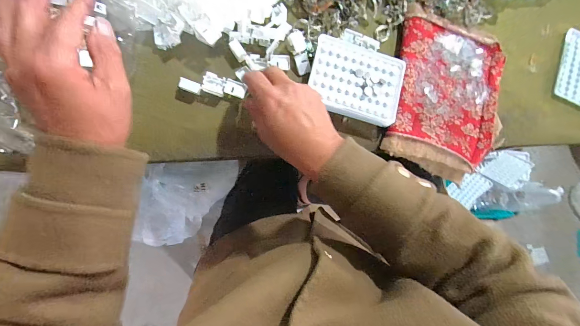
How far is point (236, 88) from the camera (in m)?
0.37
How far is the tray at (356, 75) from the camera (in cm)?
38.5
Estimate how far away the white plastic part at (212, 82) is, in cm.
36.4
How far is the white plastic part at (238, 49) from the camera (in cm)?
37.1
